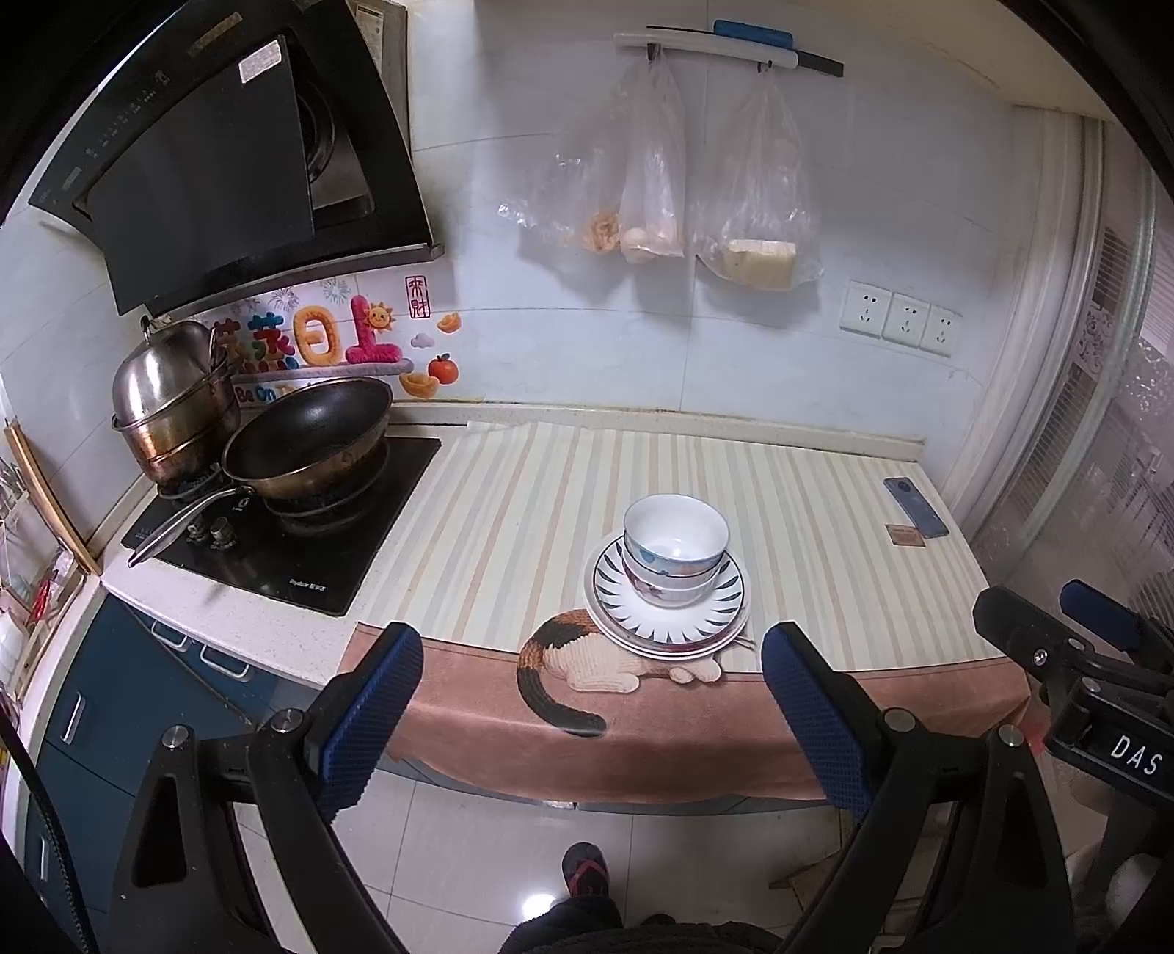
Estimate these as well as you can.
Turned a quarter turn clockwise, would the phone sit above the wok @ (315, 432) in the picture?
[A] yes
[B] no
[B]
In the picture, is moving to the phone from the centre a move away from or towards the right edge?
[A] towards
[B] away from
[A]
